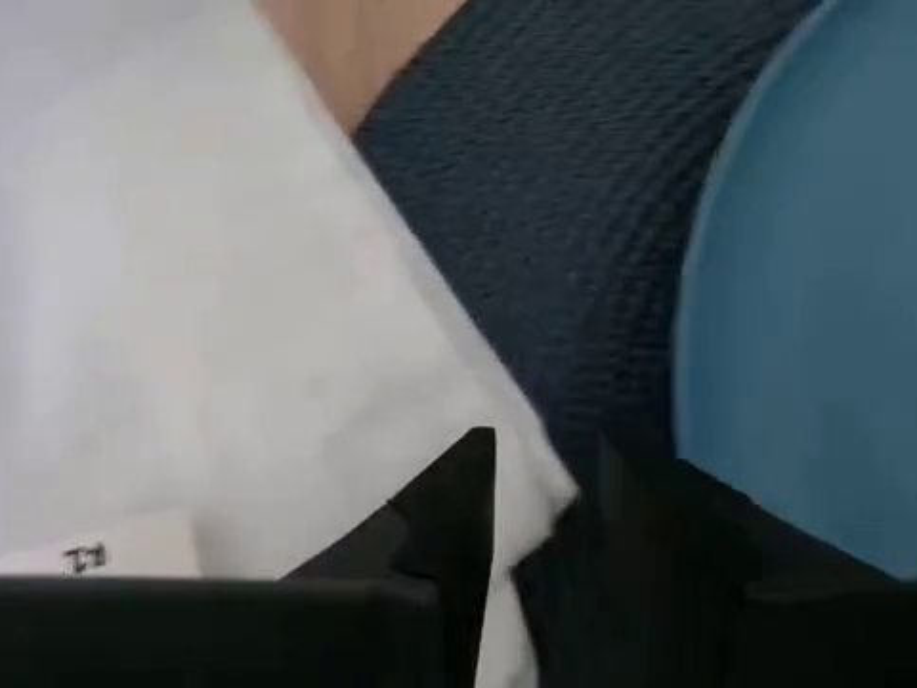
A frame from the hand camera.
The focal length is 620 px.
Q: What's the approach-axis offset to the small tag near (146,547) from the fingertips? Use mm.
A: approx. 8 mm
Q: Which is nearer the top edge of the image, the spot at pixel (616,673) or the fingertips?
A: the fingertips
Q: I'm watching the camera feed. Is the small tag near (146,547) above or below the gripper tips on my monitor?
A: below
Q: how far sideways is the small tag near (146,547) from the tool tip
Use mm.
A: left: 81 mm
